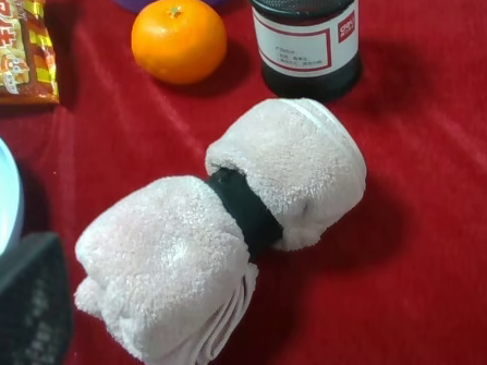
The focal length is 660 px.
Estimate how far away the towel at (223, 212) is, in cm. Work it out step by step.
Real size: about 17.6 cm
Edges: (112, 334), (322, 106)
Size in pixels = sqrt((322 - 112)^2 + (334 - 106)^2) = 310 px
Distance = focal length * real size / size in pixels = 660 * 17.6 / 310 = 37.5 cm
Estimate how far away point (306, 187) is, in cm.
38.5
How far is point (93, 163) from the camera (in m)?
0.49
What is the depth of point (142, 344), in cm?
34.6
